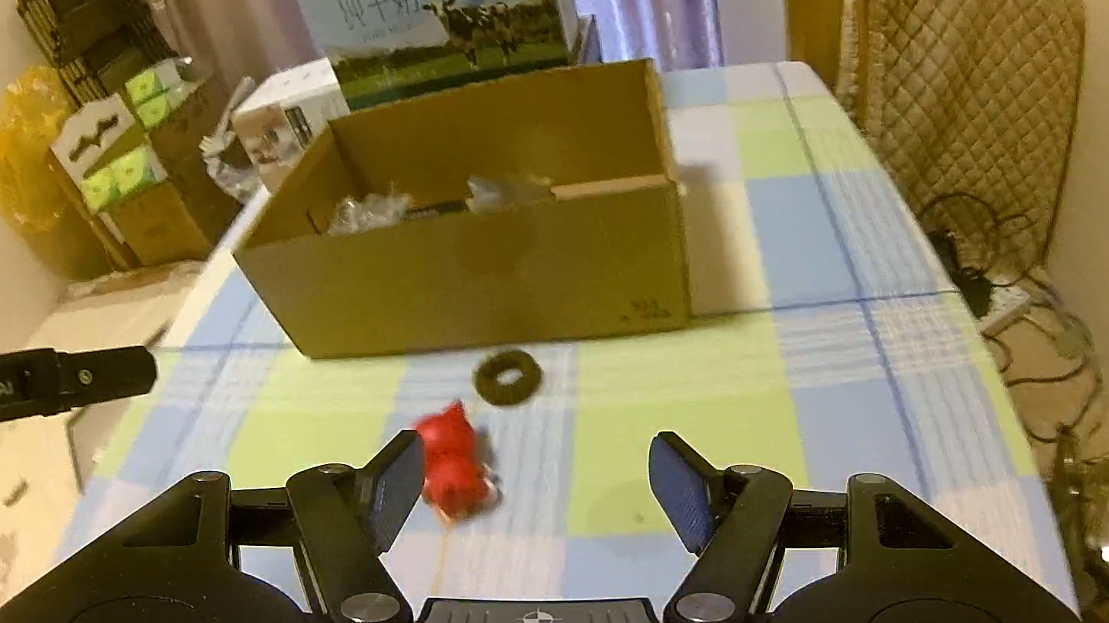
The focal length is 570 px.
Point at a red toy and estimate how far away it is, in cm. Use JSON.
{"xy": [455, 469], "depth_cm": 33.7}
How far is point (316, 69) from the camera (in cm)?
68.8
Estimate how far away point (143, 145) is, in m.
1.038
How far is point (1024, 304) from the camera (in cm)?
65.2
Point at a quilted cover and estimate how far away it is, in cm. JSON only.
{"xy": [959, 84], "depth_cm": 58.4}
